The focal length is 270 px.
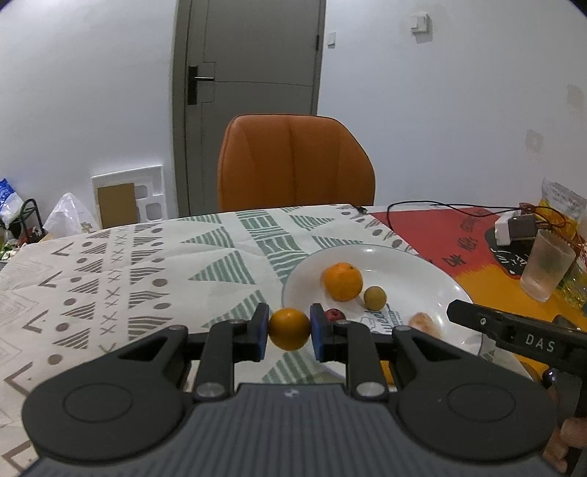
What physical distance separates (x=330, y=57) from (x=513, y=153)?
1.226 meters

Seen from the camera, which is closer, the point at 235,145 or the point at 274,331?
the point at 274,331

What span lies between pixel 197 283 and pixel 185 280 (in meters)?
0.017

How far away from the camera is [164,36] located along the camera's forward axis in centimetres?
104.8

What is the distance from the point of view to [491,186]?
67.0 centimetres

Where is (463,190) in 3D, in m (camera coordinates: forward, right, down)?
(0.779, 0.584, -0.186)

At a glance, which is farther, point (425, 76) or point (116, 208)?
point (116, 208)

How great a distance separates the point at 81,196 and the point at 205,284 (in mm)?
1582

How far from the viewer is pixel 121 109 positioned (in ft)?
3.848

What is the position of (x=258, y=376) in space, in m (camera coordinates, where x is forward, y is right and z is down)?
(0.208, -0.028, 0.110)

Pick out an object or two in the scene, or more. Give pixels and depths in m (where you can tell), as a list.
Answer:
- small orange [289,328]: 0.123 m
- yellow-green fruit [375,298]: 0.275 m
- peeled citrus [425,323]
- red fruit [334,315]
- orange chair [295,163]: 0.761 m
- frosted cup [547,270]

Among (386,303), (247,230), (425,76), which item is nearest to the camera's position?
(386,303)

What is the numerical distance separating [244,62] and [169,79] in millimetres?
439

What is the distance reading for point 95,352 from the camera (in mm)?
192

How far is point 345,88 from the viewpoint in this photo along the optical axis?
1.289 metres

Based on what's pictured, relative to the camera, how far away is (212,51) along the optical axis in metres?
1.201

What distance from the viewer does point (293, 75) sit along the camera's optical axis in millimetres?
1439

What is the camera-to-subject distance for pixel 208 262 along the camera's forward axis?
338mm
